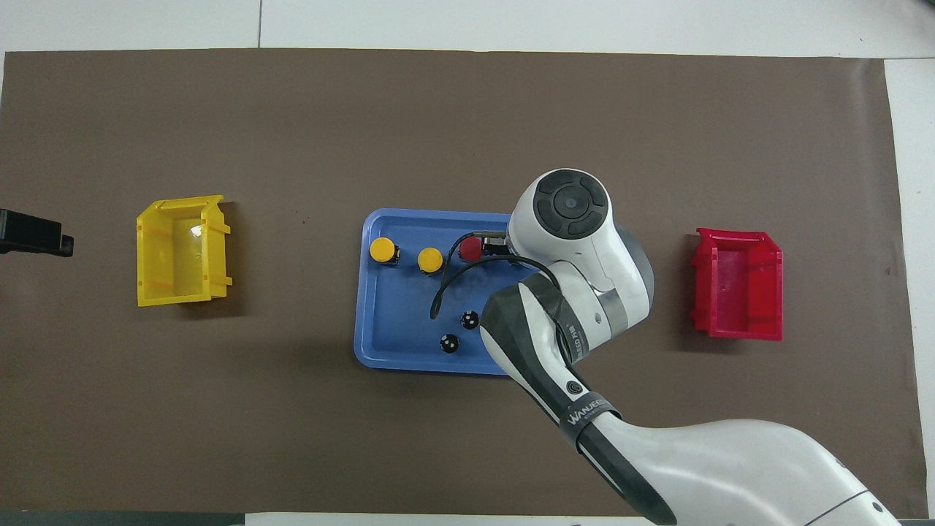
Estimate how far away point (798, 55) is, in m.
0.90
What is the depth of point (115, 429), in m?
0.82
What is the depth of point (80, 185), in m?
0.88
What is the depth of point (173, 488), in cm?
81.2
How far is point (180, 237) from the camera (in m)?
0.85
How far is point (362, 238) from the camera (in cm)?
84.0
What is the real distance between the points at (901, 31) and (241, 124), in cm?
120.0
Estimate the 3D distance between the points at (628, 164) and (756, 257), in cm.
26.1
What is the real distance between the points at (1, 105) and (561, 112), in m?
1.00
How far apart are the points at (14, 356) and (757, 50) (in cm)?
139.3
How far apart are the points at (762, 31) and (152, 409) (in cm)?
125.1
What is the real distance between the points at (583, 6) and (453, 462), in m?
0.83
